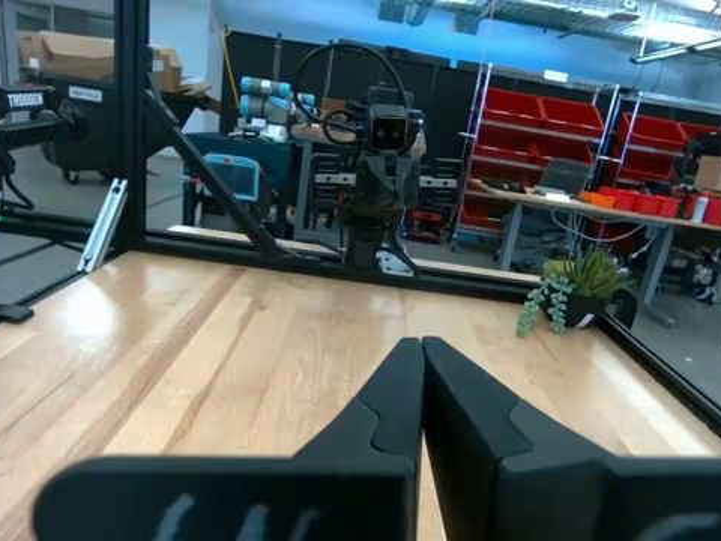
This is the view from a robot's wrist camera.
I need to know which is nearer the camera, the point at [574, 44] or the point at [104, 287].
Answer: The point at [104, 287].
Straight-line distance, the point at [550, 200] to the point at [482, 510]?
Answer: Around 11.0 ft.
Is the camera closer to the point at [482, 510] than to the point at [543, 185]? True or false?
Answer: True.
Which one is deeper in the image, the point at [479, 176] or the point at [550, 200]?
Answer: The point at [479, 176].
